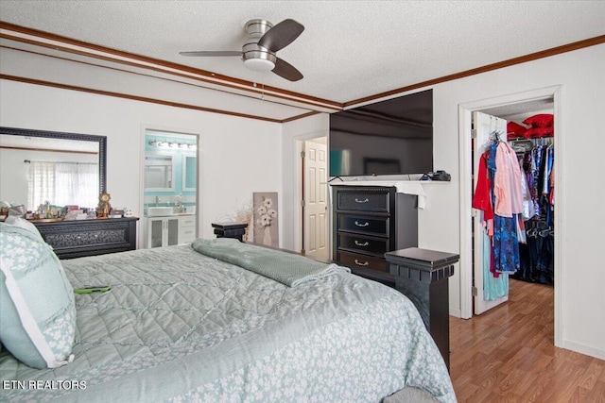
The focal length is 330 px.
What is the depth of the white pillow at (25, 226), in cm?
138.9
